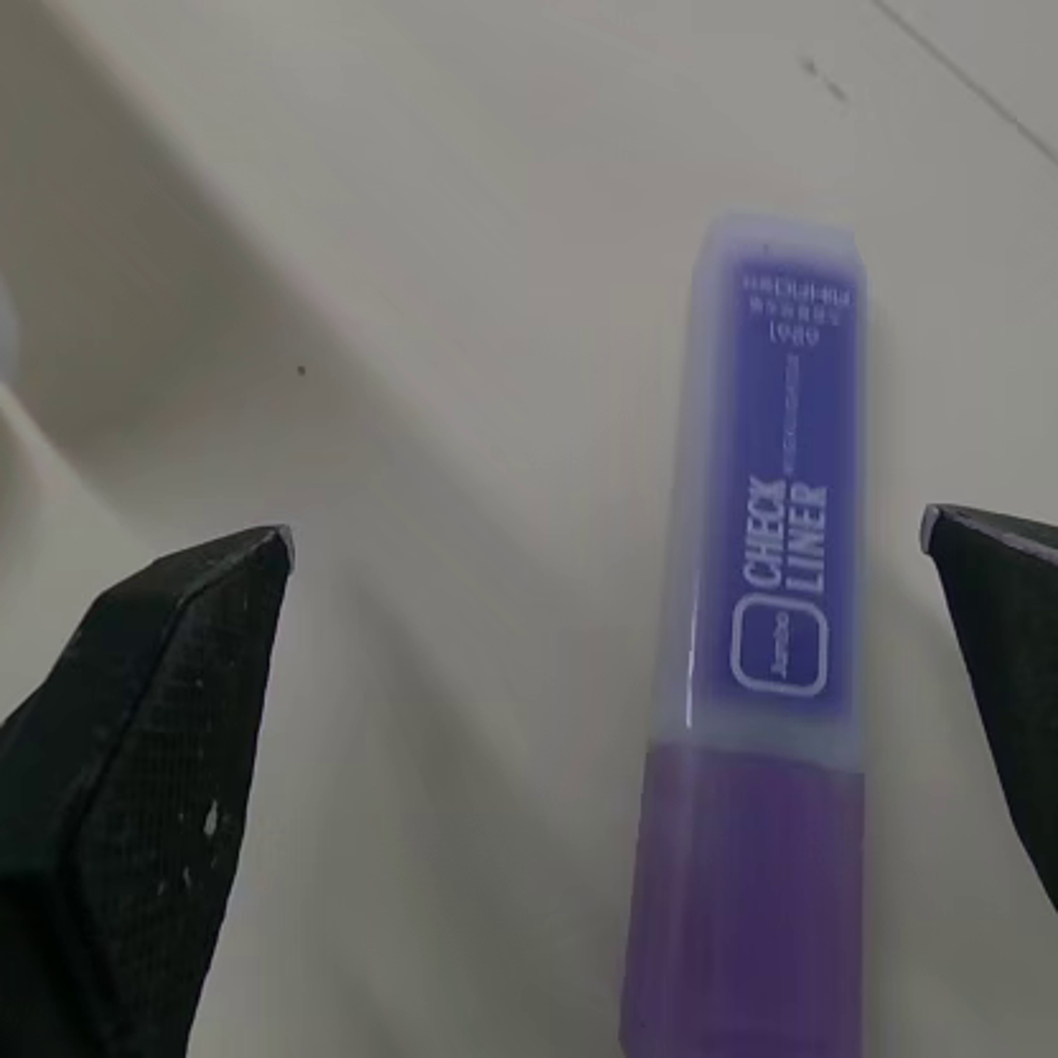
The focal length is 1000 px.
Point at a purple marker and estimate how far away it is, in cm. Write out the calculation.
Location: (764, 726)
Edge pixels: (661, 636), (857, 637)
Span in the image = sqrt((857 - 661)^2 + (637 - 636)^2) = 196 px
Actual span ≈ 2.5 cm
Depth = focal length * actual span / span in the image = 1000 * 2.5 / 196 = 12.8 cm
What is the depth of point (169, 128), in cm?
16.5
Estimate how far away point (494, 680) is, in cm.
13.5
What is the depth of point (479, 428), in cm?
15.0
